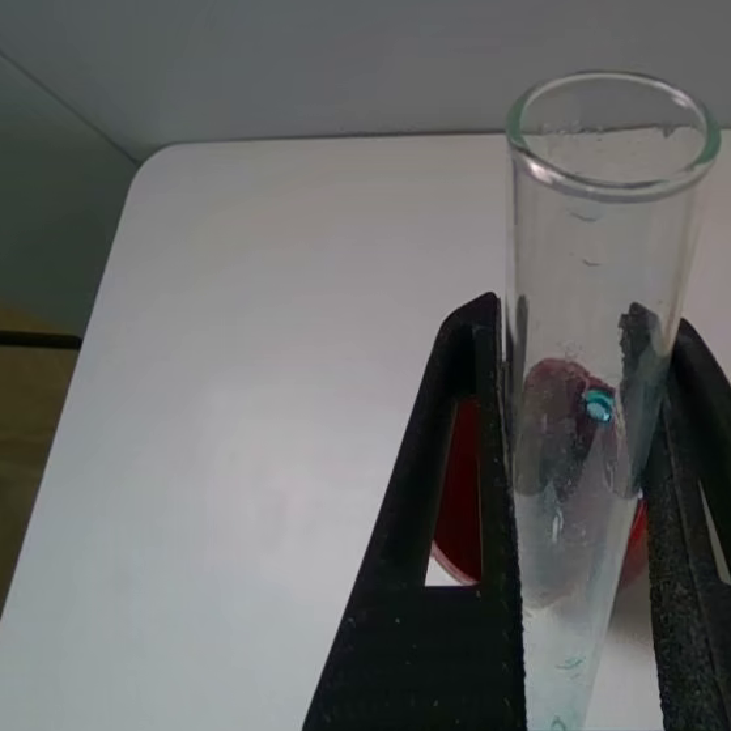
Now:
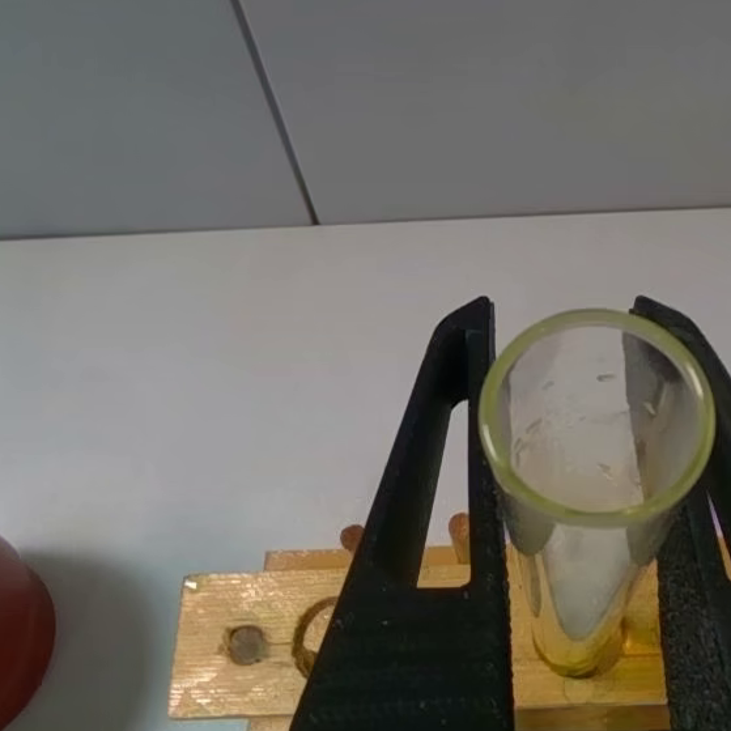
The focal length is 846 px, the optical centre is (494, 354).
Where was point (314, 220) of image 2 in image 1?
out of view
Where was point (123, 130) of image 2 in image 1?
[670, 34]
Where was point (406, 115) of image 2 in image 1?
out of view
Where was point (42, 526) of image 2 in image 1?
hidden
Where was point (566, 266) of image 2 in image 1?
out of view
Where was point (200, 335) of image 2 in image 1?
[706, 230]
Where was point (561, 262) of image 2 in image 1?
out of view
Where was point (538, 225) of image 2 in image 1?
out of view
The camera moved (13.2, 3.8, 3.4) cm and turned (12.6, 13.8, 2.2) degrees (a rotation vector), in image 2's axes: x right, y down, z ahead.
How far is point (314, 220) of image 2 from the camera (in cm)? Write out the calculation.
Same point in image 1: out of view, so can't triangulate
Depth by eye: about 39.2 cm
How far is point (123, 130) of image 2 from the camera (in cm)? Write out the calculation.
Same point in image 1: (670, 34)
Lens distortion: small
With the camera's turn undone = (670, 34) rotated by (-12.6, -13.8, -2.2) degrees = (451, 236)
Disparity in x = 451 - 123 = 328 px
Pixels from centre = 451 - 494 = -43 px
Depth = (focal length * move right - pixels from centre * move ahead) / disparity = (846 * 13.2 - (-43) * 3.4) / 328 = (11167.2 - (-146.2)) / 328 = 11313.4 / 328 = 34.5 cm
